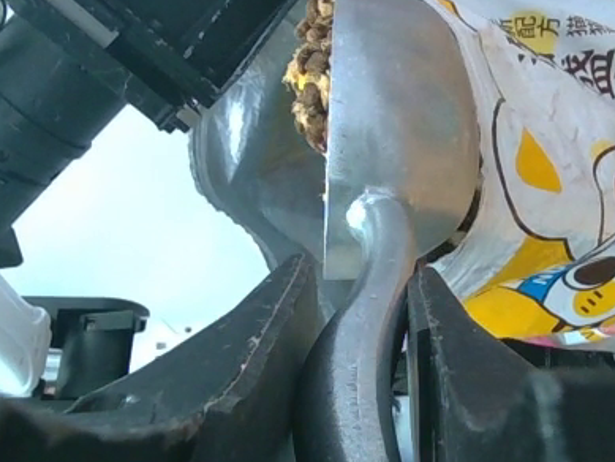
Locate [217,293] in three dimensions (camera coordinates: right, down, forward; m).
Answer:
(-0.106, 0.074, 0.847)

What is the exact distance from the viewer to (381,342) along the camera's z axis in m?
0.117

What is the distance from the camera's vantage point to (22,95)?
11.02 inches

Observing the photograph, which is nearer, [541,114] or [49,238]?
[541,114]

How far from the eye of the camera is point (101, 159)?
752 mm

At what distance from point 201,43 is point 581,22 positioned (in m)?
0.161

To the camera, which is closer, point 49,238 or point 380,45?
point 380,45

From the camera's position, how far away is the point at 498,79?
0.214 m

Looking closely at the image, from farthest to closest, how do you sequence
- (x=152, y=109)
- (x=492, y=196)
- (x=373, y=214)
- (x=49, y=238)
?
(x=49, y=238) > (x=152, y=109) > (x=492, y=196) > (x=373, y=214)

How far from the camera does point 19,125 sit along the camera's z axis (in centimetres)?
28.5

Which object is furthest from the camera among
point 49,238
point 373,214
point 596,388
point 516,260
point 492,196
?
point 49,238

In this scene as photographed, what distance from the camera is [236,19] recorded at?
29.4 cm

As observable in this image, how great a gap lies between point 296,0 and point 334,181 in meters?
0.169

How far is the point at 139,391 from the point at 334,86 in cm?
10.1

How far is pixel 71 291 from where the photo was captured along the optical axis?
0.818 meters

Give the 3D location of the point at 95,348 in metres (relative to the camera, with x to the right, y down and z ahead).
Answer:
(-0.161, 0.090, 0.553)

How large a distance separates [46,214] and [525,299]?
0.616 meters

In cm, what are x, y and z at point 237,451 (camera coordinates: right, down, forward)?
(-0.8, 2.5, 8.0)

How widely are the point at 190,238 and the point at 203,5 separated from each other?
0.539 meters

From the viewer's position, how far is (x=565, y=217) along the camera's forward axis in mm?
227

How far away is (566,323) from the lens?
304 millimetres

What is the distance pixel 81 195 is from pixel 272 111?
1.655 feet

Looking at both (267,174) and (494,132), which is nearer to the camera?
(494,132)
